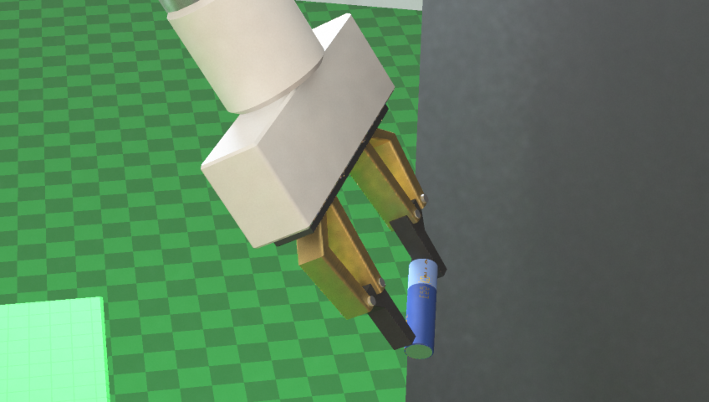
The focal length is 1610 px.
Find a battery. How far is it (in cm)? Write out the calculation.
Location: (421, 307)
Edge pixels: (418, 359), (424, 259)
Span in the image = sqrt((424 - 418)^2 + (359 - 259)^2) = 100 px
Actual span: about 5.1 cm
Depth = focal length * actual span / span in the image = 1610 * 5.1 / 100 = 82.1 cm
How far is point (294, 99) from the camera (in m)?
0.716
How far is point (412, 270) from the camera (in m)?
0.790
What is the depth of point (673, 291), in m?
0.616
